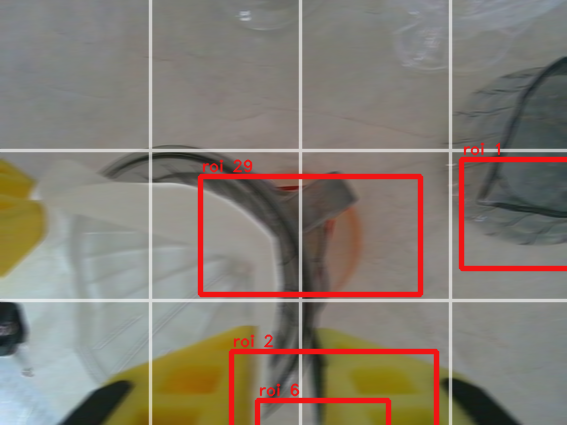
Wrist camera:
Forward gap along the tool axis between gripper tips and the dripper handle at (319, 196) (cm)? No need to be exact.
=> 4 cm
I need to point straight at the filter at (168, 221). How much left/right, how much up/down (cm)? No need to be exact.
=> left 4 cm, up 2 cm
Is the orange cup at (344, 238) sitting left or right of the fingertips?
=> right
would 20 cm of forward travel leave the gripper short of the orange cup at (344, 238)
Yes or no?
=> no
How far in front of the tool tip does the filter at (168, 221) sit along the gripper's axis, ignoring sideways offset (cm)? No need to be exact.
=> 4 cm
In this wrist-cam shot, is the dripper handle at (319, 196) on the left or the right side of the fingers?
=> right
